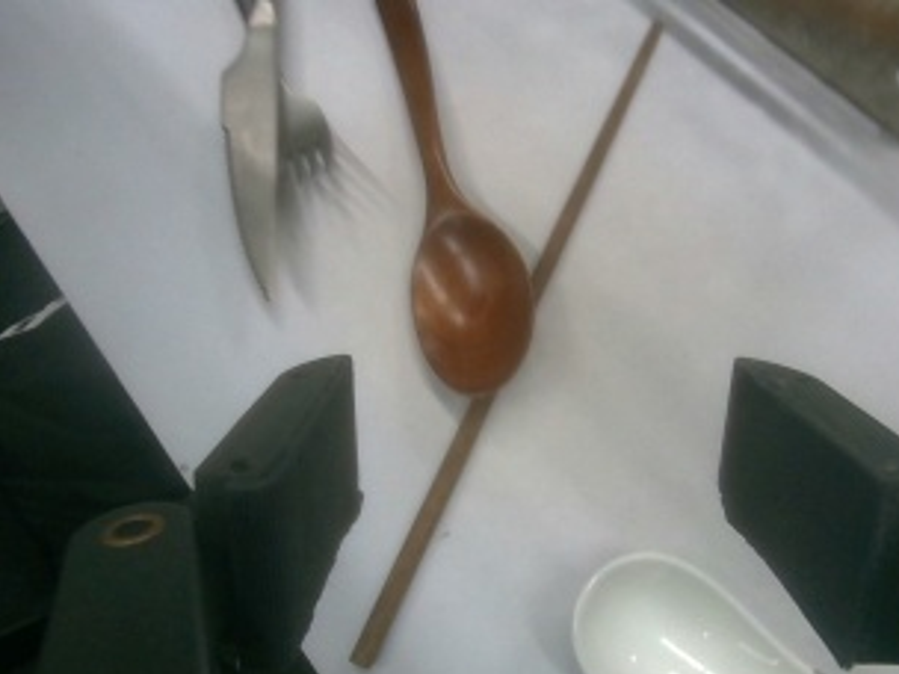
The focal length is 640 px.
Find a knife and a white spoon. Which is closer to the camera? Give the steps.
Knife: pixel (249, 81), depth: about 23.8 cm
White spoon: pixel (672, 648), depth: about 18.8 cm
Comparison: 18.8 < 23.8
Closer to the camera: white spoon
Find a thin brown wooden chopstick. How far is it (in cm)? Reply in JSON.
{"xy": [365, 651], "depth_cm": 19.5}
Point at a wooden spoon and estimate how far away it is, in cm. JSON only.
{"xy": [471, 276], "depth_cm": 20.6}
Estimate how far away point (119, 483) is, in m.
0.268
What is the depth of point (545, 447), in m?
0.208
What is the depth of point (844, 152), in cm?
22.6
